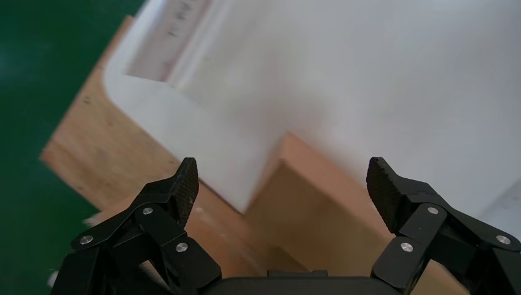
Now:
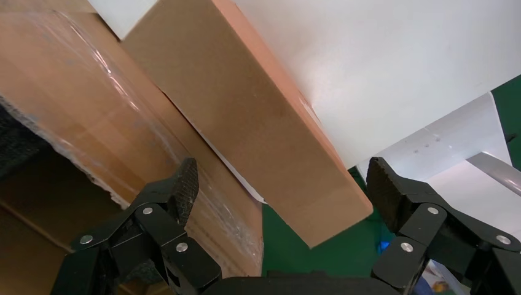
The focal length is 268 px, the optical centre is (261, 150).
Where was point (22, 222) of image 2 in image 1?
out of view
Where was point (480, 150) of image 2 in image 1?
out of view
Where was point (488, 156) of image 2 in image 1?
out of view
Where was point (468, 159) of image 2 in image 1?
out of view
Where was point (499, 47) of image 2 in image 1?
out of view
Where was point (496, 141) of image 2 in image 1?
out of view
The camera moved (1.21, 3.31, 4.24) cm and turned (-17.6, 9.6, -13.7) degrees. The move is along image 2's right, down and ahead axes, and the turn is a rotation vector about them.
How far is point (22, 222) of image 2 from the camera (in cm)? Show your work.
Same point in image 1: out of view, so can't triangulate
Estimated depth ≈ 41.2 cm
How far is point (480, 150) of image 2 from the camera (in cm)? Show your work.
Same point in image 1: out of view, so can't triangulate
Estimated depth ≈ 72.4 cm
